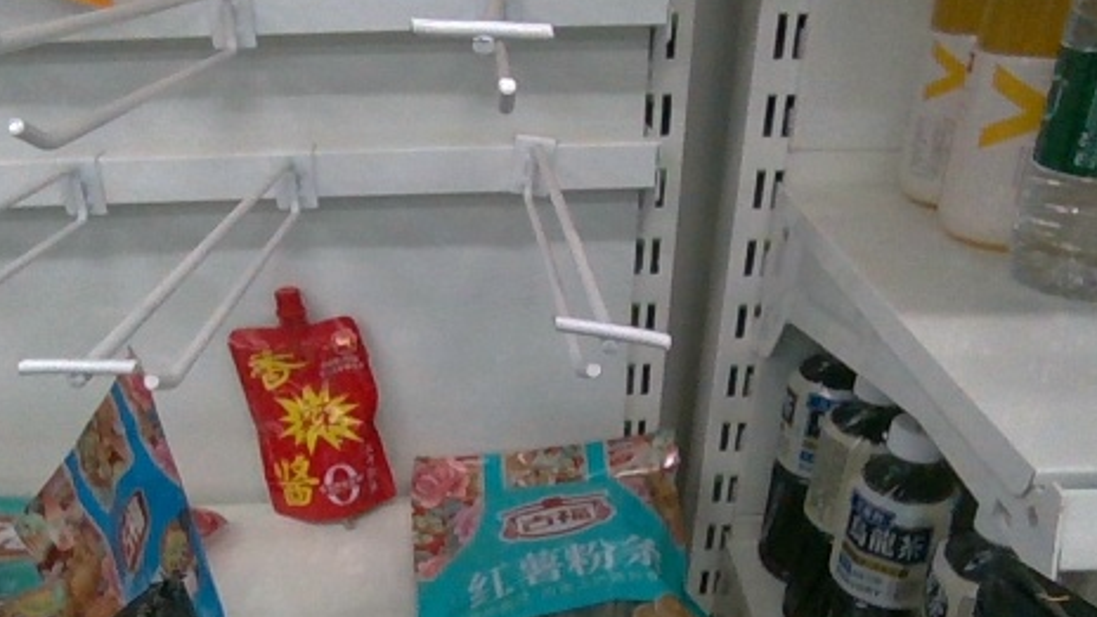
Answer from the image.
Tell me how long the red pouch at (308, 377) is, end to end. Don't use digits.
eighteen centimetres
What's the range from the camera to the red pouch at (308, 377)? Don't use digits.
sixty-nine centimetres
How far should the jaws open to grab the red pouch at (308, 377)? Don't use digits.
nine centimetres
